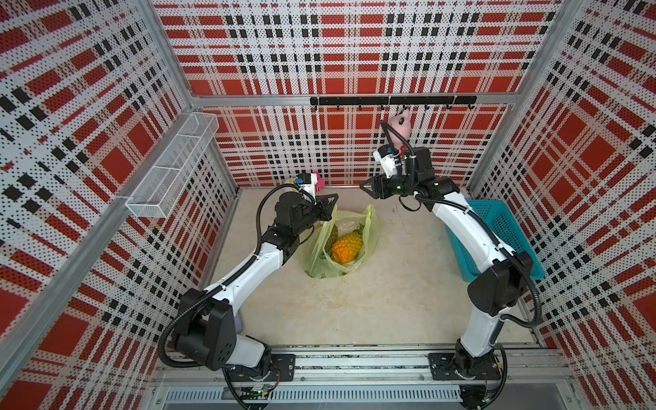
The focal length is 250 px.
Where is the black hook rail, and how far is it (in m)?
(404, 100), 0.903 m
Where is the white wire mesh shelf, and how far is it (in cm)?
(157, 194), 69.8 cm
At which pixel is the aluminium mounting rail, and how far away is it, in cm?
(324, 375), 74.8 cm
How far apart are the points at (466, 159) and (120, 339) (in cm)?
137.4
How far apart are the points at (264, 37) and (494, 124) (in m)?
0.91
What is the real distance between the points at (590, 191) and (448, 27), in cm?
62.0
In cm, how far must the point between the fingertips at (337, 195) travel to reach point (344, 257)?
25.1
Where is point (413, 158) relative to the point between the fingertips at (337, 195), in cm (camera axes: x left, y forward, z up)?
-19.5, -16.7, 8.1
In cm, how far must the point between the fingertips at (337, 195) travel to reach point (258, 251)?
31.8
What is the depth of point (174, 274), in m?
0.84
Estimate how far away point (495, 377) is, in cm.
72.6
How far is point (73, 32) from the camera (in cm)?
53.2
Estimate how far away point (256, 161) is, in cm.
116.5
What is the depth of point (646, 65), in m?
0.55
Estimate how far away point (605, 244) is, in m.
0.64
